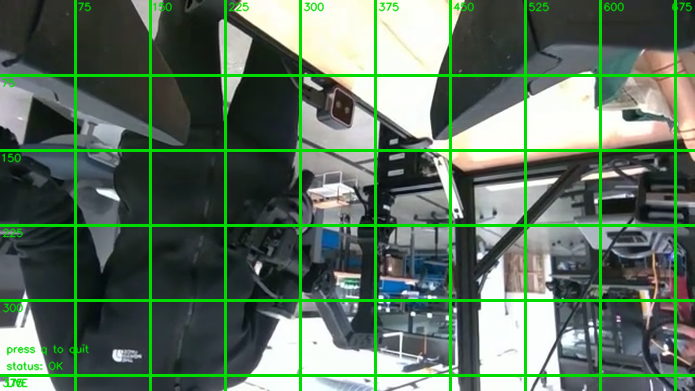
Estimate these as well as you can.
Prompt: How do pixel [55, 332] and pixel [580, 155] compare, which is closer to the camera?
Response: pixel [55, 332]

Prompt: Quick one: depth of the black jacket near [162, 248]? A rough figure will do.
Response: 53 centimeters

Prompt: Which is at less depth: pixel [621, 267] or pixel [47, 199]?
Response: pixel [47, 199]

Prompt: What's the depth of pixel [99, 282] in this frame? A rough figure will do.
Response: 52 centimeters

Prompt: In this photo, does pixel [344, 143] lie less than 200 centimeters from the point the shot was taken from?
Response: no

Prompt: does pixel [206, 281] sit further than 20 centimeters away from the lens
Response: yes

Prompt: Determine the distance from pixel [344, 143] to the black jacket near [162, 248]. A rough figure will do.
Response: 242 centimeters

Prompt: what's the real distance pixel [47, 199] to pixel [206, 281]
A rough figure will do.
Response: 24 centimeters

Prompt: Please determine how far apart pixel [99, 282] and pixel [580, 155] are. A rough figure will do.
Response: 83 centimeters

